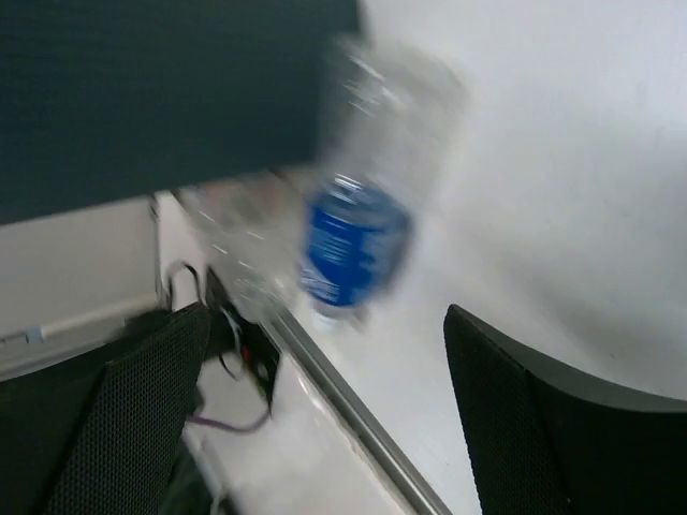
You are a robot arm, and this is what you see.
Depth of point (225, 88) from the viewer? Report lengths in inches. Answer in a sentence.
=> Along the camera's viewing axis, point (225, 88) is 8.8 in out.
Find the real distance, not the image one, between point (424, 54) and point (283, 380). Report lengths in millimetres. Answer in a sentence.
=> In the real scene, point (424, 54) and point (283, 380) are separated by 374 mm, point to point.
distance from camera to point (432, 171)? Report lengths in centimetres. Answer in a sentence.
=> From the viewpoint of this photo, point (432, 171) is 25.0 cm away.
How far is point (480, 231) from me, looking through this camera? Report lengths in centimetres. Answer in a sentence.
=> The range from the camera to point (480, 231) is 23.4 cm.
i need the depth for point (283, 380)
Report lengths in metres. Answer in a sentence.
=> The z-distance from the camera to point (283, 380) is 0.486 m.
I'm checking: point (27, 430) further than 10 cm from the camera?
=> nope
